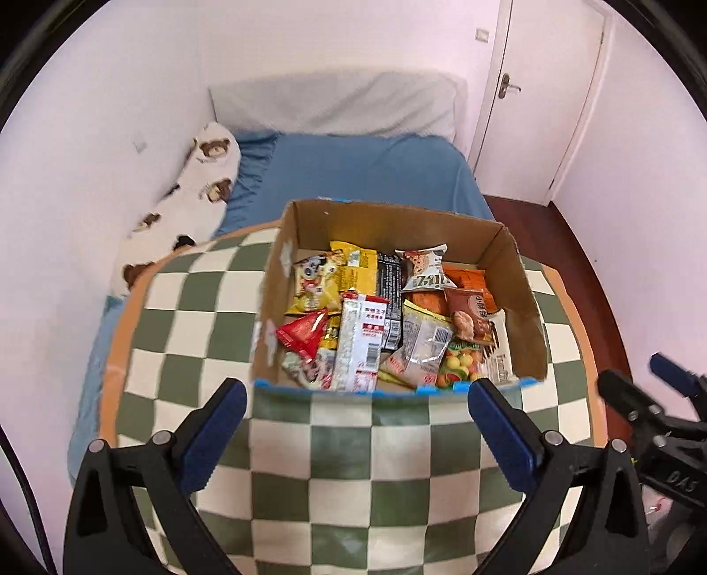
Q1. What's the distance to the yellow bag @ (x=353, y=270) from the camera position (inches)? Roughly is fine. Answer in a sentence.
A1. Along the camera's viewing axis, the yellow bag @ (x=353, y=270) is 15 in out.

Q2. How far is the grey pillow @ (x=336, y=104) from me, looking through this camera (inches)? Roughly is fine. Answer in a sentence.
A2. The camera is separated from the grey pillow @ (x=336, y=104) by 49 in.

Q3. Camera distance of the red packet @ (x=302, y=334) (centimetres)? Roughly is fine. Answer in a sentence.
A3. In this image, the depth of the red packet @ (x=302, y=334) is roughly 31 cm.

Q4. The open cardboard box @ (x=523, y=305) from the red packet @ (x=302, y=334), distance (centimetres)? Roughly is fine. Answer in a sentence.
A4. The 3D distance between the open cardboard box @ (x=523, y=305) and the red packet @ (x=302, y=334) comes to 29 cm.

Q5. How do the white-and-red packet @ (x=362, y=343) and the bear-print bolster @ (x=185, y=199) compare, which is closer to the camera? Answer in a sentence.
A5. Of the white-and-red packet @ (x=362, y=343) and the bear-print bolster @ (x=185, y=199), the lower depth value goes to the white-and-red packet.

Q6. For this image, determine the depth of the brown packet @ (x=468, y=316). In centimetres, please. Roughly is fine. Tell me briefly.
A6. The brown packet @ (x=468, y=316) is at a depth of 33 cm.

